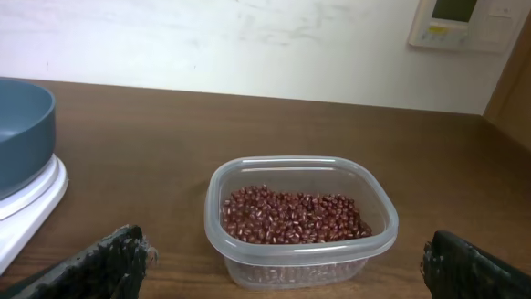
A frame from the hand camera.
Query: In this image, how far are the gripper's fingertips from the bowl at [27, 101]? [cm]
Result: I estimate 36.6 cm.
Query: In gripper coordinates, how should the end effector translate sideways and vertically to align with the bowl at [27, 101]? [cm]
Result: The alignment correction needed for the bowl at [27, 101] in gripper coordinates is 28.4 cm left and 2.8 cm down.
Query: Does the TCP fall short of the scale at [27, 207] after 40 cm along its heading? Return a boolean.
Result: false
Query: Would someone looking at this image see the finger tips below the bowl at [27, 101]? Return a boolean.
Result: True.
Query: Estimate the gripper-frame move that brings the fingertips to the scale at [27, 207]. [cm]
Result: Move 24.3 cm left, 10.3 cm down and 14.5 cm forward.
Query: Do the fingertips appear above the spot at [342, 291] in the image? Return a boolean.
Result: True.
